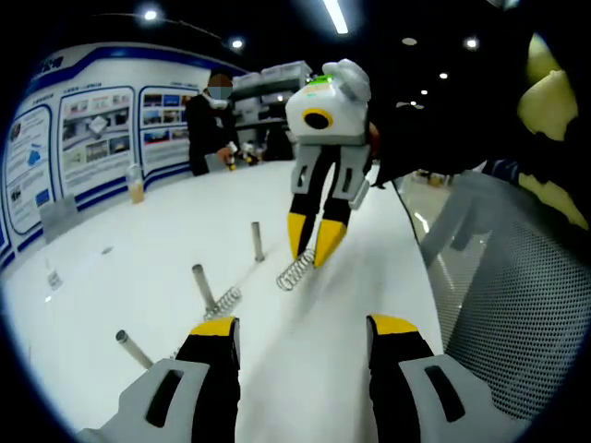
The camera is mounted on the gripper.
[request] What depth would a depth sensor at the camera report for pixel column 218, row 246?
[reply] Around 31.4 centimeters
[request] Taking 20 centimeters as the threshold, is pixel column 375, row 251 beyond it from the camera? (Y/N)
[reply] Y
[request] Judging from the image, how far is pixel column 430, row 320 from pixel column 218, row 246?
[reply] Around 32.8 centimeters
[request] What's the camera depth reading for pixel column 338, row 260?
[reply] Around 27.7 centimeters
